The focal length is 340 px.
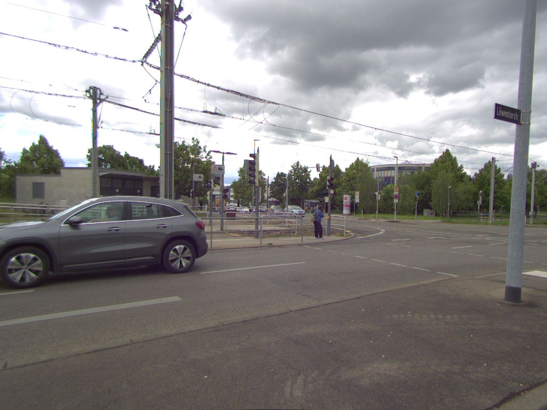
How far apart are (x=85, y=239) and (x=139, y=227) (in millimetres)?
999

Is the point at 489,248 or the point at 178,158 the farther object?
the point at 178,158

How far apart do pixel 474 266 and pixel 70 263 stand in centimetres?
913

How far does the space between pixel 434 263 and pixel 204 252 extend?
590cm

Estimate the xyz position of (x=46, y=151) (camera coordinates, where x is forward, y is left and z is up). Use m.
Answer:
(41.73, 28.08, 6.40)

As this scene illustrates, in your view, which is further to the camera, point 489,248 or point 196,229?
point 489,248

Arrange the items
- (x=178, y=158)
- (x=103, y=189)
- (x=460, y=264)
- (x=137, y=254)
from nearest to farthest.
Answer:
(x=137, y=254) < (x=460, y=264) < (x=103, y=189) < (x=178, y=158)

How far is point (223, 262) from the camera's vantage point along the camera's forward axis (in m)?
7.99

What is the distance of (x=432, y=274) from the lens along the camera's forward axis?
7457 mm

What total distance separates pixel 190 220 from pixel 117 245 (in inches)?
61.0

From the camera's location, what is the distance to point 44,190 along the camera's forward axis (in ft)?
91.7

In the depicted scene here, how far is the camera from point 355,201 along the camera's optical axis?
63237 millimetres

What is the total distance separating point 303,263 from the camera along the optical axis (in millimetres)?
8322

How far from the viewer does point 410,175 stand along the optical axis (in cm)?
6781

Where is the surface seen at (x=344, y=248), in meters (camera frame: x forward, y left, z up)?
(11.32, -2.37, -1.42)

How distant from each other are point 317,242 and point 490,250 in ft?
19.8

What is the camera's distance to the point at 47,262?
6036 mm

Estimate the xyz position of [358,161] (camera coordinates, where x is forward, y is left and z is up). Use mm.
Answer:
(74680, -18806, 9310)

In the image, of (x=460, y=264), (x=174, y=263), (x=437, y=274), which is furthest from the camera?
(x=460, y=264)

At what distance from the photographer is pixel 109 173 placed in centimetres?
2791

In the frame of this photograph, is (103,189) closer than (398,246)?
No

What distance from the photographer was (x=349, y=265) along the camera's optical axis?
828 cm

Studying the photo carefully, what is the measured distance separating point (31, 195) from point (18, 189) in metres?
1.42
